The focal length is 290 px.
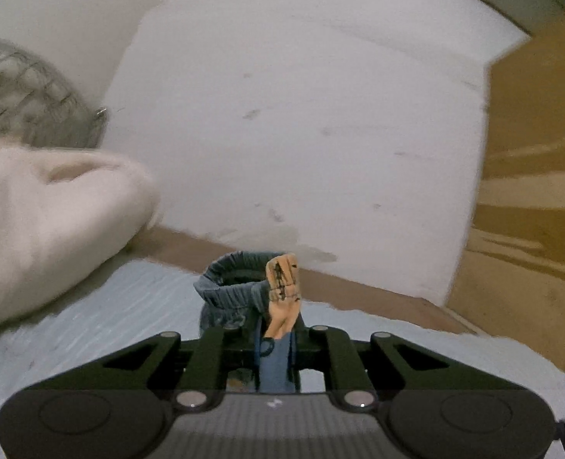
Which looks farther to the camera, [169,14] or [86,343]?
[169,14]

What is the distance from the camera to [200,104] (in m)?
1.449

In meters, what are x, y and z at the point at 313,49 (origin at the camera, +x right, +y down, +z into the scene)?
(0.184, -1.049, 1.426)

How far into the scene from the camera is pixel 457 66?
141.5 centimetres

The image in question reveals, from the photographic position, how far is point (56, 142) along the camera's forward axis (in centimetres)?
110.8

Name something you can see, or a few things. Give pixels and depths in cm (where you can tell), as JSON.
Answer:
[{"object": "cream duvet", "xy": [38, 226], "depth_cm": 25.0}, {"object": "pants", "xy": [242, 288]}]

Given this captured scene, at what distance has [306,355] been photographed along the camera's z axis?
3.91 inches

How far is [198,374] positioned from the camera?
69 mm

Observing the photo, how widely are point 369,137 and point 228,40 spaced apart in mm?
1012

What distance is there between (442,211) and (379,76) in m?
0.855

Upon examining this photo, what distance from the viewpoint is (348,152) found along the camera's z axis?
1.455 metres

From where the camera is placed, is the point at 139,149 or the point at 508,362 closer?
the point at 508,362

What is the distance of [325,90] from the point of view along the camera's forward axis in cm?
143.9

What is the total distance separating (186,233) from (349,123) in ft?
3.431

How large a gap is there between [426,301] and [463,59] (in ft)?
5.335

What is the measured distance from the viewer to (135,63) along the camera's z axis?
143.6 centimetres

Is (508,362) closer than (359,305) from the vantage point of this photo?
Yes

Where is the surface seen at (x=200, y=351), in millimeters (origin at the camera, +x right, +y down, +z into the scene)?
(-26, 38, 82)
